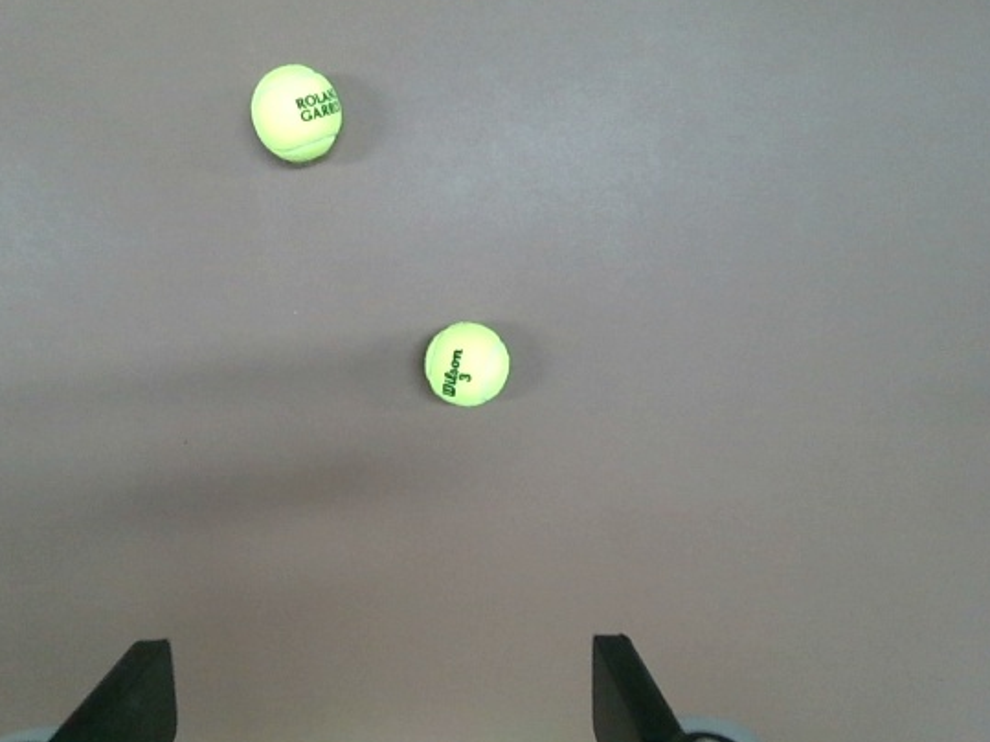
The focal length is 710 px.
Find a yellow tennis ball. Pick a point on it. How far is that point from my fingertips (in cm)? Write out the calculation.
Where the fingertips would meet: at (383, 649), depth ≈ 16.4 cm
Yellow tennis ball: at (298, 116), depth ≈ 52.3 cm
Ahead = object depth - fingertip depth = 52.3 - 16.4 = 35.9 cm
Right of the fingertips ≈ -8.7 cm
Down from the fingertips ≈ -26.2 cm
Total distance = √(ahead² + right² + down²) = √(35.9² + (-8.7)² + (-26.2)²) = 45.3 cm
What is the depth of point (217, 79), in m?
0.572
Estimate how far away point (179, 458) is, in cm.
63.7
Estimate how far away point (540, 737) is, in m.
0.694
